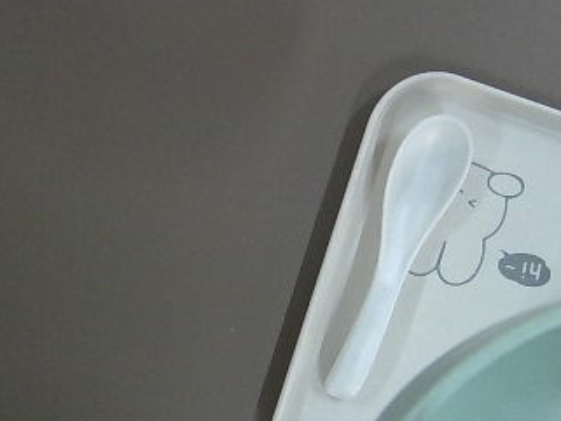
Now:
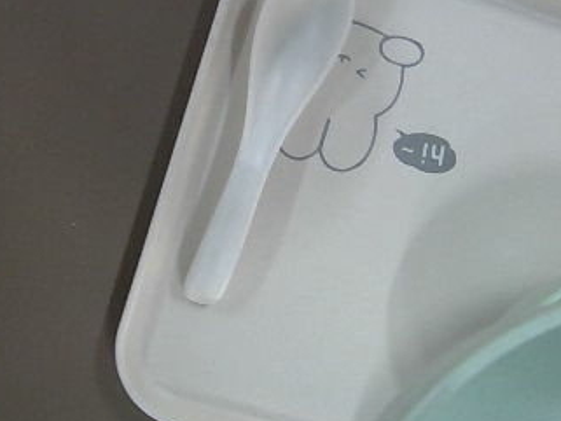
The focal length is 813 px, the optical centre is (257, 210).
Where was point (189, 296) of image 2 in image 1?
[330, 392]
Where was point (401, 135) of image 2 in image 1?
[504, 255]
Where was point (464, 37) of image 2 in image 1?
[557, 174]
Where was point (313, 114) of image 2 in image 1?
[433, 237]
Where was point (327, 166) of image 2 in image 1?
[443, 281]
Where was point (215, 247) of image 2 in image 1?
[355, 351]
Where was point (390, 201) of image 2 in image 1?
[495, 310]
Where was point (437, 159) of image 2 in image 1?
[535, 275]
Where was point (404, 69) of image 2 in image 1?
[507, 199]
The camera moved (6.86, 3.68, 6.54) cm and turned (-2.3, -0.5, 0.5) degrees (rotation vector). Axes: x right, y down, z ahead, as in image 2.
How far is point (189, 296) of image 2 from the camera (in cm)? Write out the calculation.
In image 1: (330, 392)
Lens distortion: small
With the camera's turn undone = (330, 392) rotated by (2.3, 0.5, -0.5) degrees = (338, 357)
Parallax in x = 338 − 189 = 149 px
Pixels from centre = 338 − 257 = 81 px
Depth = (focal length × move right − pixels from centre × move ahead) / parallax = (813 × 6.86 − 81 × 6.54) / 149 = (5577.18 − 529.74) / 149 = 5047.44 / 149 = 33.9 cm
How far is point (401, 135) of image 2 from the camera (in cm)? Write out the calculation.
In image 1: (504, 255)
Lens distortion: small
With the camera's turn undone = (504, 255) rotated by (2.3, 0.5, -0.5) degrees = (512, 220)
Parallax in x = 512 − 401 = 111 px
Pixels from centre = 512 − 257 = 255 px
Depth = (focal length × move right − pixels from centre × move ahead) / parallax = (813 × 6.86 − 255 × 6.54) / 111 = (5577.18 − 1667.7) / 111 = 3909.48 / 111 = 35.2 cm
